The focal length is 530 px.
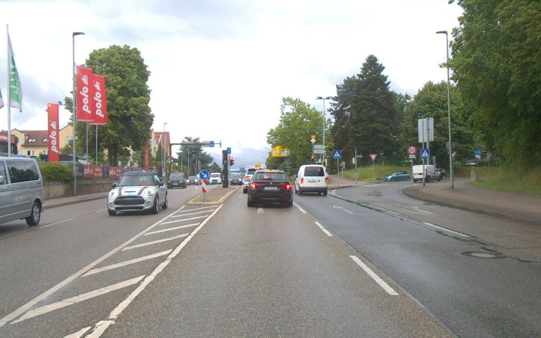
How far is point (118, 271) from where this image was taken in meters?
7.94

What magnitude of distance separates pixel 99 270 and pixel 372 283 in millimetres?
4196

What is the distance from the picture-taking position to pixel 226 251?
993 centimetres

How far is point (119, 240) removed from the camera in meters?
11.6

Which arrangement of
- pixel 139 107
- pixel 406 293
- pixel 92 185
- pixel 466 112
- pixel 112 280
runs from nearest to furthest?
1. pixel 406 293
2. pixel 112 280
3. pixel 92 185
4. pixel 466 112
5. pixel 139 107

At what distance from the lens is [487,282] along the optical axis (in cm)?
720

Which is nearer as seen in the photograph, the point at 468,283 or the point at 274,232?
the point at 468,283

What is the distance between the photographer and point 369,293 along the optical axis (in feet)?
21.6

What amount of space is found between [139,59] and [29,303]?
2688 inches

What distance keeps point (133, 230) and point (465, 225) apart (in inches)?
352

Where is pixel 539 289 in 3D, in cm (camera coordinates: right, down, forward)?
(349, 149, 681)

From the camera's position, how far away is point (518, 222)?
607 inches

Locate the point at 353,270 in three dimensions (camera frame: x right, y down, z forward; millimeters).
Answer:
(1267, 1482, 8094)

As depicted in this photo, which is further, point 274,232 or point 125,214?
point 125,214

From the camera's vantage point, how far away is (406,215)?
17559 millimetres

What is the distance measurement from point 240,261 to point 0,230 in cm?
778

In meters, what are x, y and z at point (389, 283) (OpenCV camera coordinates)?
(1.60, 1.47, 7.10)

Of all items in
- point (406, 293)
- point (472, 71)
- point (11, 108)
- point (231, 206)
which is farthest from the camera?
point (472, 71)

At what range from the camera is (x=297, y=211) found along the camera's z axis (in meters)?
19.2

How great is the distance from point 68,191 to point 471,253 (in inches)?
1160

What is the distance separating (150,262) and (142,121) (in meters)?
63.1

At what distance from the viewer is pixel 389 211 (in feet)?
62.7

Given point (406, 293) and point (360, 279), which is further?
point (360, 279)
